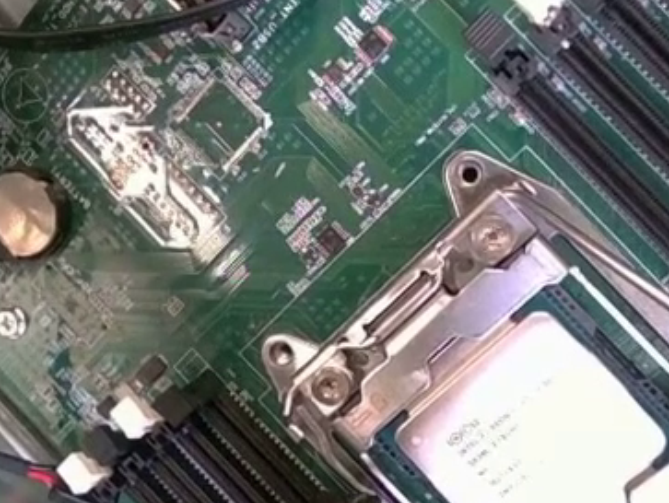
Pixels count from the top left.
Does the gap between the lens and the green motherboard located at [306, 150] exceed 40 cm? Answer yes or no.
No

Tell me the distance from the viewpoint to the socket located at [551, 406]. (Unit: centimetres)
14.6 cm

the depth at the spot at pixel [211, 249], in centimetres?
16.5 cm

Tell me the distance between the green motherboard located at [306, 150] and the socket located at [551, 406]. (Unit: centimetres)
7.4 cm

